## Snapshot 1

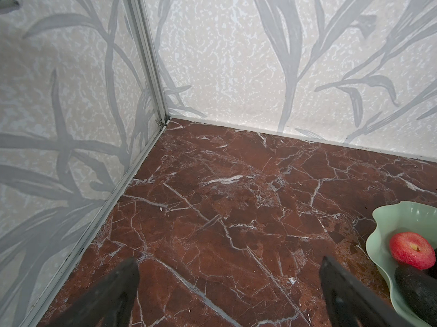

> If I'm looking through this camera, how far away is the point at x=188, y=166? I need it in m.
0.472 metres.
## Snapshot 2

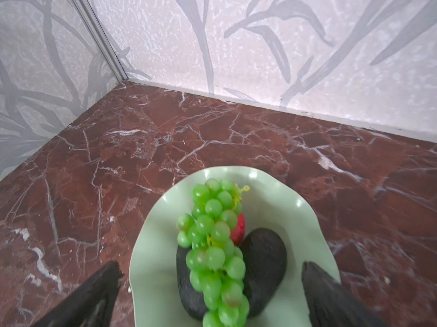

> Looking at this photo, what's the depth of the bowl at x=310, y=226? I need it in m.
0.222 metres.
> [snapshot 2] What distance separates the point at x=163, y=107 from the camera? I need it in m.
0.506 metres.
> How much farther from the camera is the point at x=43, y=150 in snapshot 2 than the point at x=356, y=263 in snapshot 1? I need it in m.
0.160 metres.
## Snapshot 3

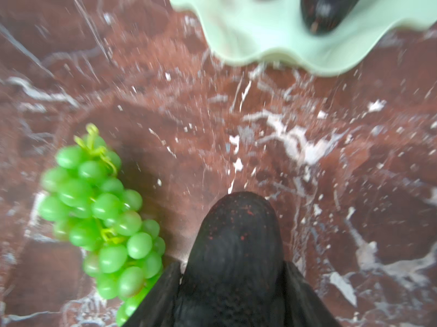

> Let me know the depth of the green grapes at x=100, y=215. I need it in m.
0.143 metres.
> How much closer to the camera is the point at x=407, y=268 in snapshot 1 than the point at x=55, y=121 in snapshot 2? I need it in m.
0.277 metres.
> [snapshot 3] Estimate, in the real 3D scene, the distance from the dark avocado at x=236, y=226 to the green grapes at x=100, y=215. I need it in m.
0.113 metres.
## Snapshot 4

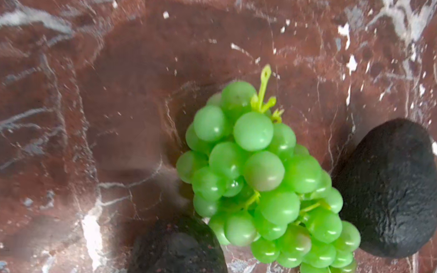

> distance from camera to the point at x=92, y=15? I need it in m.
0.153 metres.
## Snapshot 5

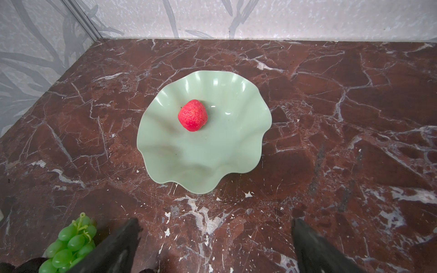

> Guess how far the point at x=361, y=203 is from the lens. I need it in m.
0.220 metres.
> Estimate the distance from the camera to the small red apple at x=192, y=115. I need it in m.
0.287 metres.
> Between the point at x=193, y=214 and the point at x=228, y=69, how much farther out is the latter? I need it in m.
0.148 metres.
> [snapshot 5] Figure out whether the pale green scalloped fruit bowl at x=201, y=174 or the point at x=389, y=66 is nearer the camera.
The pale green scalloped fruit bowl at x=201, y=174.
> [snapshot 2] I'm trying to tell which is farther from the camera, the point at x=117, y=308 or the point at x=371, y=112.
The point at x=371, y=112.
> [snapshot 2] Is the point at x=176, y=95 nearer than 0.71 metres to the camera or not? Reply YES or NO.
YES.
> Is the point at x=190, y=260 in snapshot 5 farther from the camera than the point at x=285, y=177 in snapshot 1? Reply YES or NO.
NO.
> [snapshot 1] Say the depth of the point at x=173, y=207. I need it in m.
0.401 metres.
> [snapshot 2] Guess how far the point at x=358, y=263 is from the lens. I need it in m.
0.242 metres.
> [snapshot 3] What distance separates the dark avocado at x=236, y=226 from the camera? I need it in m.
0.083 metres.
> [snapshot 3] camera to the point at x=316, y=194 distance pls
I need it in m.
0.166 metres.
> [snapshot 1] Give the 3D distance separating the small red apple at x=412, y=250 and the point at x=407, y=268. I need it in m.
0.030 metres.
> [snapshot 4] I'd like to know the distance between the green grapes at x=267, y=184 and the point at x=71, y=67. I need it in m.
0.120 metres.
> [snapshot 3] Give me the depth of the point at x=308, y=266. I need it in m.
0.157 metres.
